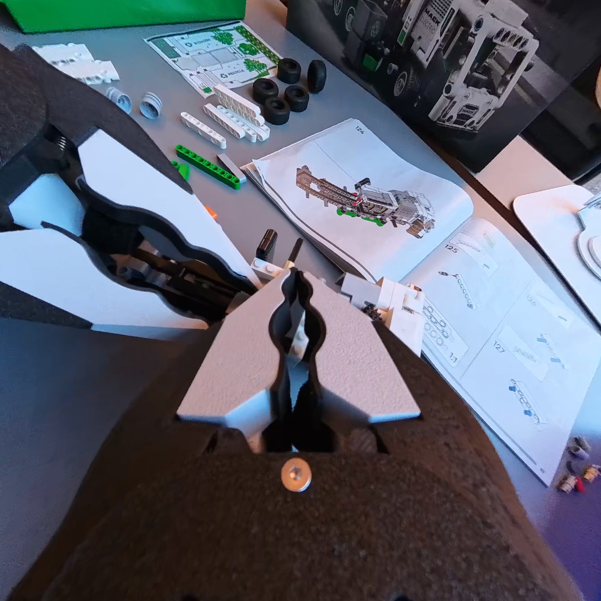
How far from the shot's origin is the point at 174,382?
0.239 ft

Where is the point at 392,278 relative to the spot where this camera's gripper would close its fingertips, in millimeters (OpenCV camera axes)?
(83, -4, 70)

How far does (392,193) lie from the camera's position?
27.3 cm

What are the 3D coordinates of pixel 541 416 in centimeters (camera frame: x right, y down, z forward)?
(20.7, 9.9, 21.7)

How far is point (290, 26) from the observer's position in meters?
0.370

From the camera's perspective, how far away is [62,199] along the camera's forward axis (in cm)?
11.4

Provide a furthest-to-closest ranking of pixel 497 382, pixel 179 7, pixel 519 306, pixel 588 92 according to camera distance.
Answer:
pixel 588 92 → pixel 179 7 → pixel 519 306 → pixel 497 382

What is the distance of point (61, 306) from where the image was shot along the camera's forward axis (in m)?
0.096

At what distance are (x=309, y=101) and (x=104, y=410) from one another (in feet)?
1.270

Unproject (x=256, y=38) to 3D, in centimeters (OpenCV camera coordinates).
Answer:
(-6.1, -36.6, 35.2)

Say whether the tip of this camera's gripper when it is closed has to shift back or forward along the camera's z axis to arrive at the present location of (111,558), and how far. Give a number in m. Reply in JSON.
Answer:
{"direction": "back", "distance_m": 0.112}

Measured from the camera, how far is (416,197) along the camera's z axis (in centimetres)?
26.8

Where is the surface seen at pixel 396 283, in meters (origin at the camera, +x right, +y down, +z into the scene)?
(0.063, -0.011, 0.165)

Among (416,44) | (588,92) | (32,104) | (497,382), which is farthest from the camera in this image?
(588,92)

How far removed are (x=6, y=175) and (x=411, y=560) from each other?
158mm

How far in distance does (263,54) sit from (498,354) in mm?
460

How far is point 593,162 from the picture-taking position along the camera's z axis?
879 mm

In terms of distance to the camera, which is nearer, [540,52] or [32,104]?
[32,104]

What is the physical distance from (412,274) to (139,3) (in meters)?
0.437

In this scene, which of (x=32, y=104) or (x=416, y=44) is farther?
(x=416, y=44)

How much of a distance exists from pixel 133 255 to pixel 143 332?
0.317ft

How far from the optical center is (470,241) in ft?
0.865

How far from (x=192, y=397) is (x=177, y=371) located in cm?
1.2

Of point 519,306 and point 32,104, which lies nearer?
point 32,104

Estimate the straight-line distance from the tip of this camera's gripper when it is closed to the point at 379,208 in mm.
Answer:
156

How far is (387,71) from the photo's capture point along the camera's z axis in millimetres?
326

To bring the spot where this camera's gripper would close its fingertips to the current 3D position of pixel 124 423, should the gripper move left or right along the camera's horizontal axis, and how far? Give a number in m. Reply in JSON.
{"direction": "left", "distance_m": 0.043}
